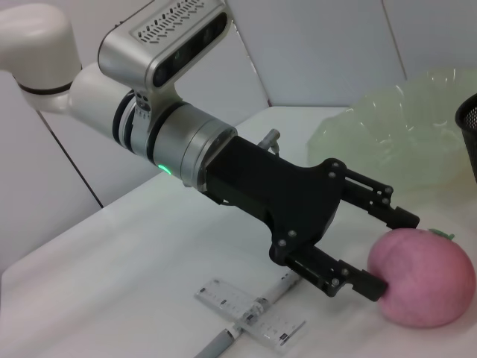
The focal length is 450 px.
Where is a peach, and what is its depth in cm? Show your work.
Position in the image: (425, 287)
Edges: (421, 230), (421, 327)
Size in pixels = 327 − 230 = 97 px
Actual size ≈ 6.2 cm
Distance = focal length × actual size ÷ size in pixels = 450 × 6.2 ÷ 97 = 28.8 cm
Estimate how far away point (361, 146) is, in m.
0.540
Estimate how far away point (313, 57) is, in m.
0.757
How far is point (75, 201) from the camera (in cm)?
84.0
